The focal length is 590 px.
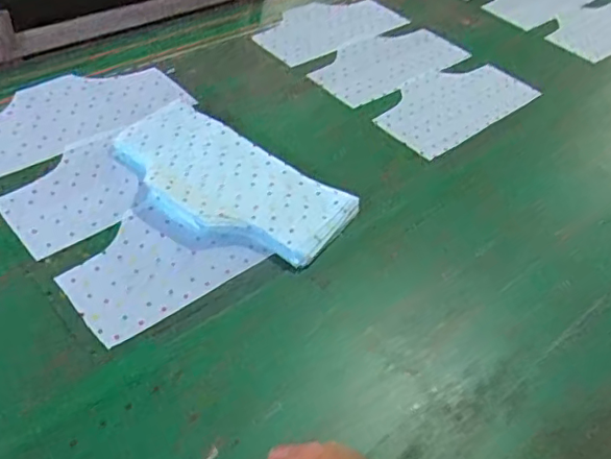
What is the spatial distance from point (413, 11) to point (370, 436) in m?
1.026

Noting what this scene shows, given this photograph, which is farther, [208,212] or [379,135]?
[379,135]

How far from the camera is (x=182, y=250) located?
726 millimetres

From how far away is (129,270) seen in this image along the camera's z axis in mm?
699

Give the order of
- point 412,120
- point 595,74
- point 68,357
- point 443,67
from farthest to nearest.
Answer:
point 595,74 > point 443,67 > point 412,120 > point 68,357

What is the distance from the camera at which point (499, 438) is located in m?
0.581

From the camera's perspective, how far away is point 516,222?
32.46 inches

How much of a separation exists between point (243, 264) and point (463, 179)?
0.374 meters

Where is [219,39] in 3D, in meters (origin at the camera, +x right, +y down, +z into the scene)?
(-0.165, -0.366, 1.137)

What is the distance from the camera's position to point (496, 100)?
3.424ft

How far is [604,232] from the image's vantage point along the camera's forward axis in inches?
34.34

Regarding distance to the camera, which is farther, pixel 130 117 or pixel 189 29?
pixel 189 29

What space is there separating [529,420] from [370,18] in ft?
3.016

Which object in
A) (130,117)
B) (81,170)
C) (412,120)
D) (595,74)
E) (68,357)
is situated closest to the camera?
(68,357)

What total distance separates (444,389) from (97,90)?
702 millimetres

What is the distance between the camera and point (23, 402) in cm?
56.5

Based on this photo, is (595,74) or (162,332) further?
(595,74)

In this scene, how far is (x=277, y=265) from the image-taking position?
0.720 meters

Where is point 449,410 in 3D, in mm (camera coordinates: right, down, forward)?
(149, 186, 609)

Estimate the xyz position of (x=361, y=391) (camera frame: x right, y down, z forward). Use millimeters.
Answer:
(58, 168, 612)

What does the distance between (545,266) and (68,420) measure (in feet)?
1.916

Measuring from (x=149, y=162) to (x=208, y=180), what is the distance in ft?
0.293

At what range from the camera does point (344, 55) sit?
1119 mm
